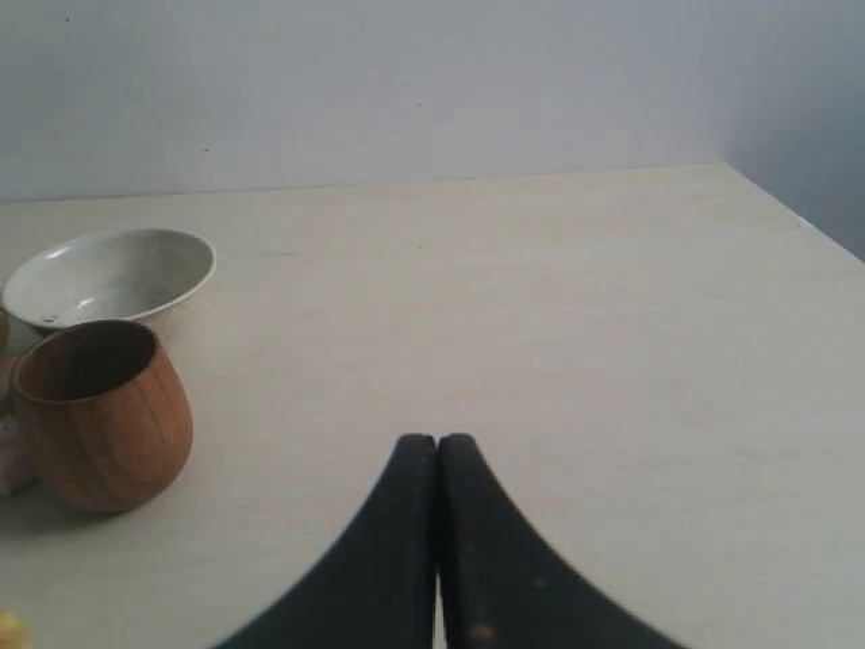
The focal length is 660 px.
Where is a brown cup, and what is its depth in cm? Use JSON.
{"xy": [103, 415], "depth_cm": 29.5}
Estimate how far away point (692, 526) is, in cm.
32.5
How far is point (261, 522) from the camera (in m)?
0.33
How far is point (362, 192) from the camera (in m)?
0.68
